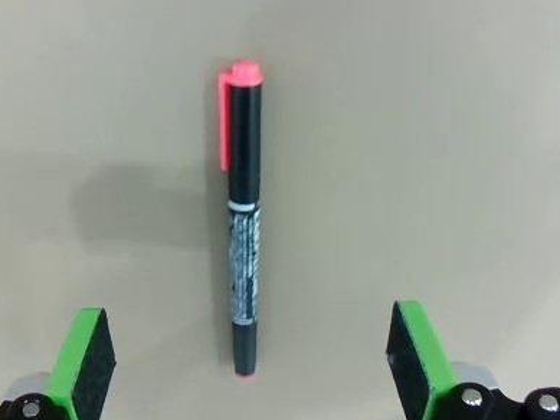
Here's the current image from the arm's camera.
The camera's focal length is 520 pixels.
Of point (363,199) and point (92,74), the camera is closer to point (92,74).
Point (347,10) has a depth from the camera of 15.9 cm.
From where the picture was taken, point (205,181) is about 18.2 cm away.
